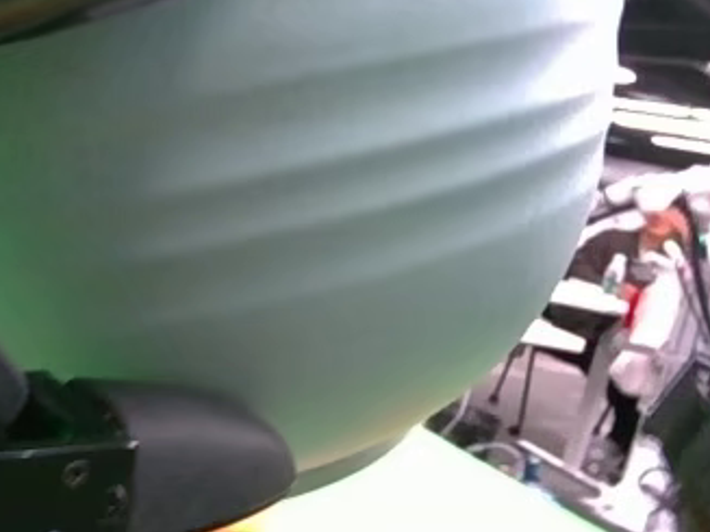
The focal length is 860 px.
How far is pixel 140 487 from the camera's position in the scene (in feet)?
0.296

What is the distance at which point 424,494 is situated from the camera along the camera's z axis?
70.7 centimetres

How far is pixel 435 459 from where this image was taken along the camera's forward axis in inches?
31.82

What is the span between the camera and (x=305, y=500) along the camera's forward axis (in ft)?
2.036

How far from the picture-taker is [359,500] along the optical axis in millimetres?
653
